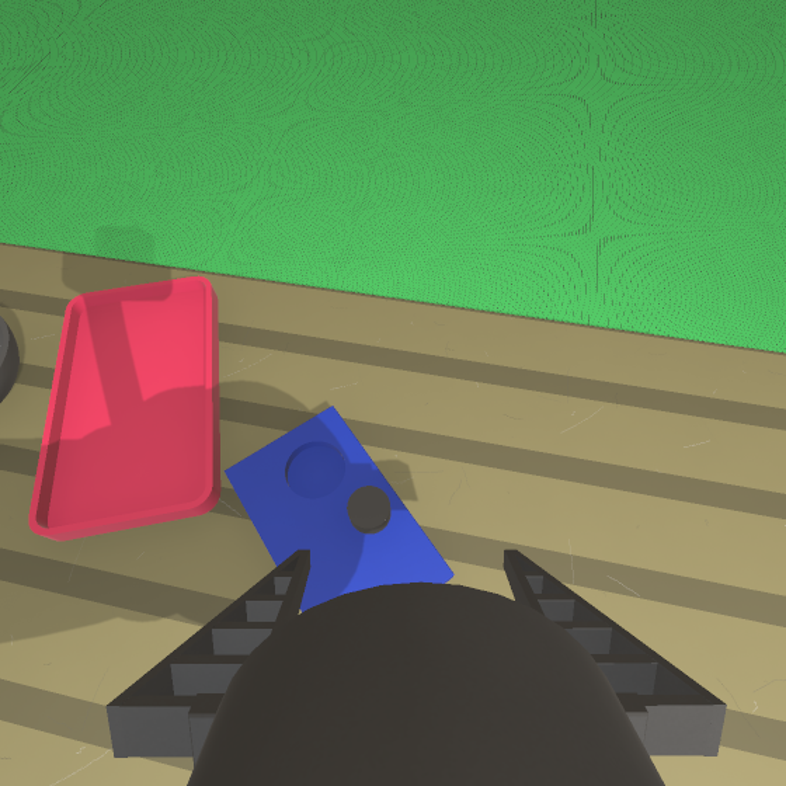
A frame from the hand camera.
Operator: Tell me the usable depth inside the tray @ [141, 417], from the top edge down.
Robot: 1 centimetre.
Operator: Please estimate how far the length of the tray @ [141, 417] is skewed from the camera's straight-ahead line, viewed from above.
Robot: 8 deg.
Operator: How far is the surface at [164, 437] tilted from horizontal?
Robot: 0 deg.
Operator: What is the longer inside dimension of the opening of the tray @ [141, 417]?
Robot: 16 centimetres.
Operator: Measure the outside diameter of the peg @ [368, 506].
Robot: 2 centimetres.
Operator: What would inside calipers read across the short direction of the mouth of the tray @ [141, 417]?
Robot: 9 centimetres.
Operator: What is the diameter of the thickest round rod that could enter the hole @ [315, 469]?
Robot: 3 centimetres.
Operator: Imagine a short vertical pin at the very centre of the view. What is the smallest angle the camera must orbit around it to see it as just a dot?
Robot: 29 deg.
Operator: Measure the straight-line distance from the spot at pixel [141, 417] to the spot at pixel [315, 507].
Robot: 13 centimetres.
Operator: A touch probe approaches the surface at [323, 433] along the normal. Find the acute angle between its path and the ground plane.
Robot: 90 deg.
